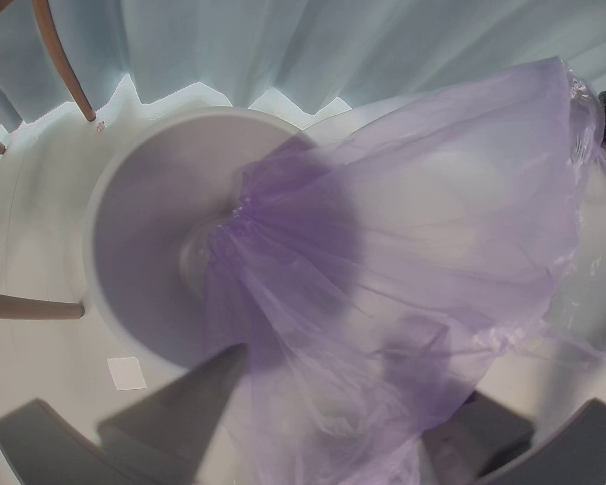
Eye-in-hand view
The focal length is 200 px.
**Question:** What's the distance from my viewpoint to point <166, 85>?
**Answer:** 0.325 meters

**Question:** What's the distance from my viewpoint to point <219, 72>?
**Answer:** 0.341 meters

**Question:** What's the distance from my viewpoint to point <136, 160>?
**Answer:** 0.128 meters

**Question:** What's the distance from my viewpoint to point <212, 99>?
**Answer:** 0.407 meters

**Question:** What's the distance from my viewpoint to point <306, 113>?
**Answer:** 0.501 meters

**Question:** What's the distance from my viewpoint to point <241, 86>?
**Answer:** 0.336 meters

